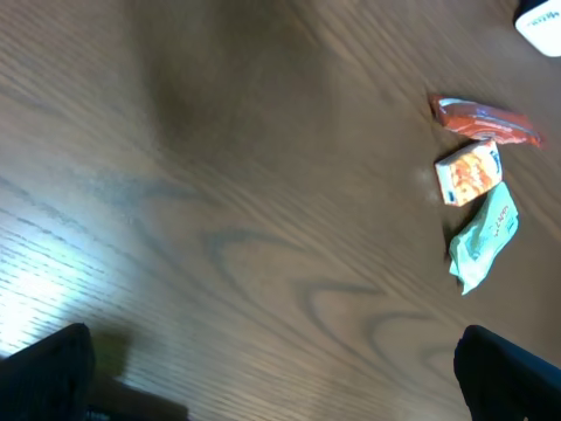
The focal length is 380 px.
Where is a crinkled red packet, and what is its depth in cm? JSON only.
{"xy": [475, 121], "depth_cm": 41.3}
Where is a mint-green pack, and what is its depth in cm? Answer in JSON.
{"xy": [479, 241], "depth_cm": 45.3}
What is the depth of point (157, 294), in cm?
33.9
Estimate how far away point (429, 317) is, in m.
0.460
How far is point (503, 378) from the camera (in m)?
0.076
